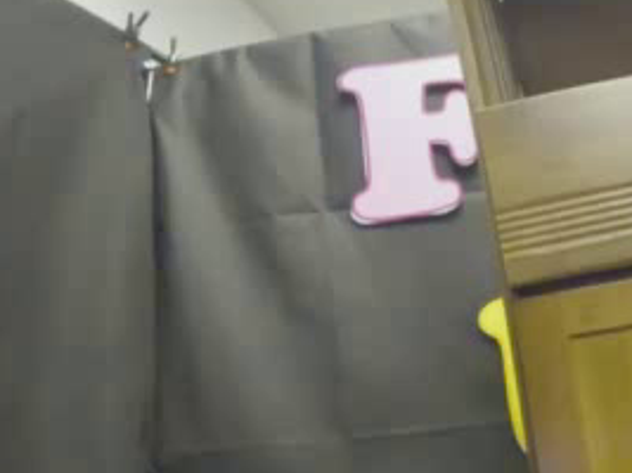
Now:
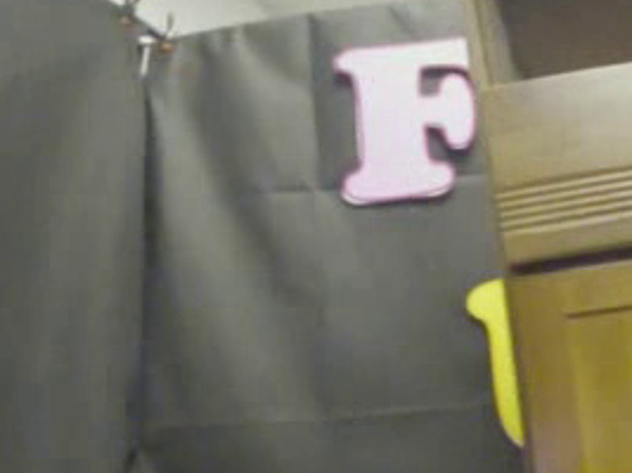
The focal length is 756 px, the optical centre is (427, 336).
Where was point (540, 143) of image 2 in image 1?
[538, 162]
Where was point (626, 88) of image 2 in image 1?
[623, 103]
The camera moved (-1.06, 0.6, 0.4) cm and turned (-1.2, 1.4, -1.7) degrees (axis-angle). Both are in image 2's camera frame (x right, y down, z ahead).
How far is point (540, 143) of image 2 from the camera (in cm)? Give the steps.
Match in image 1: (538, 162)
Lens distortion: too large to triangulate
Depth ~ 43.0 cm
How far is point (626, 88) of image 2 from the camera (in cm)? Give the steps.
Match in image 1: (623, 103)
Lens distortion: too large to triangulate
Depth ~ 42.5 cm
